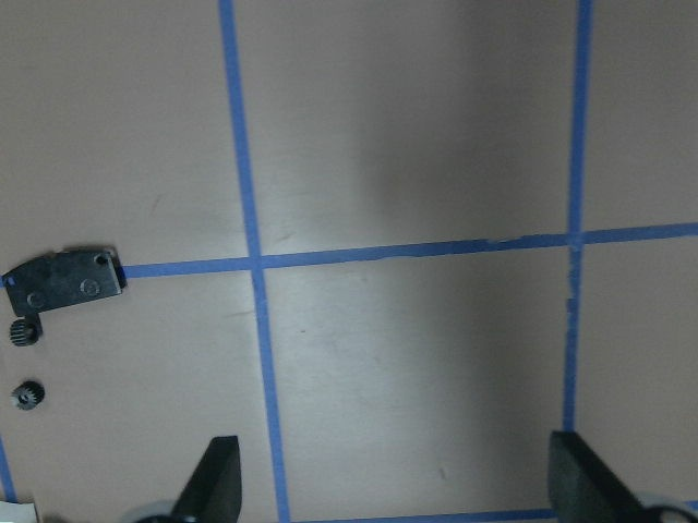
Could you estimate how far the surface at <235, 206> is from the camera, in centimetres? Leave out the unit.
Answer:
37.6
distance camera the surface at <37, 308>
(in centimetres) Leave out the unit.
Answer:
38.8
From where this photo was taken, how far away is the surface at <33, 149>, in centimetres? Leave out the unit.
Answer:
36.8
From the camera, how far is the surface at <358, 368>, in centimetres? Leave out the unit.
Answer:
40.6
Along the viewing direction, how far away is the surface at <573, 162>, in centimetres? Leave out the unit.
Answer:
36.3
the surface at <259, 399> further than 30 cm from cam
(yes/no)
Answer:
yes
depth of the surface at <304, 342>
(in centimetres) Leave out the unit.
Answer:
40.1
